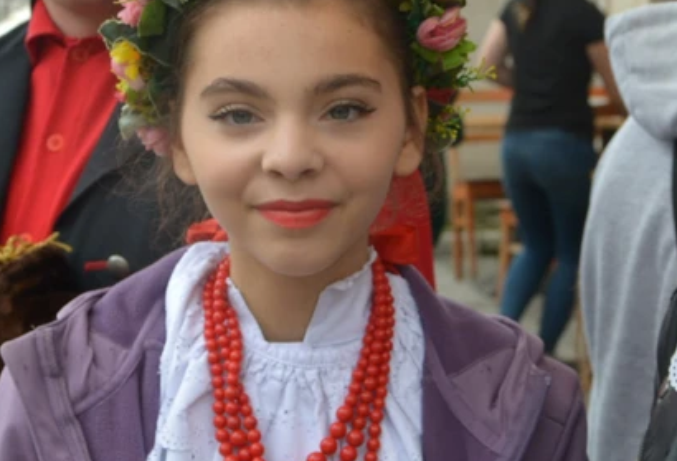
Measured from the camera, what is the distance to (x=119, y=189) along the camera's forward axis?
229cm

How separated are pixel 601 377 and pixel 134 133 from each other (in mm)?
947

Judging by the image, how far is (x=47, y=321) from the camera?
7.10 feet

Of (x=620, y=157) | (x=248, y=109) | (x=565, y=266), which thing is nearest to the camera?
(x=248, y=109)

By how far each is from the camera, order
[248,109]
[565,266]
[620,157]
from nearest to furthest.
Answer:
[248,109] < [620,157] < [565,266]

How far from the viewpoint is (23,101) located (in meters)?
2.48

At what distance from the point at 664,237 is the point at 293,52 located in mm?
863

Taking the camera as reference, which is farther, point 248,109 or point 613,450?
point 613,450

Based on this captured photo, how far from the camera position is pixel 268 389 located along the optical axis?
1.80 metres

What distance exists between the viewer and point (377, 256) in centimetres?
190

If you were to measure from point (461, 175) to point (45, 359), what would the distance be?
904cm

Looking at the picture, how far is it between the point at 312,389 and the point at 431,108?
0.40 metres

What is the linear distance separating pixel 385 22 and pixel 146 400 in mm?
519

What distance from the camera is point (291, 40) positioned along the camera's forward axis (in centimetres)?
168

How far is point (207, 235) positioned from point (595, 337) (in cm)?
86

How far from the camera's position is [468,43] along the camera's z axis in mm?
1855

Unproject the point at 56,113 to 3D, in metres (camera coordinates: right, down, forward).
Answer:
(-0.45, -0.19, 2.49)

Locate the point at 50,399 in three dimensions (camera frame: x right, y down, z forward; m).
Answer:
(-0.32, 0.19, 1.73)

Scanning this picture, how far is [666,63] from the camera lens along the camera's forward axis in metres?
2.37

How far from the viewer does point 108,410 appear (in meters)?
1.75

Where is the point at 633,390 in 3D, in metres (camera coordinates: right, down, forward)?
(0.47, 0.25, 2.42)

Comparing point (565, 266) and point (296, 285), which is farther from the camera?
point (565, 266)

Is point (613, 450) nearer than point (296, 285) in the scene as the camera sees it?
No
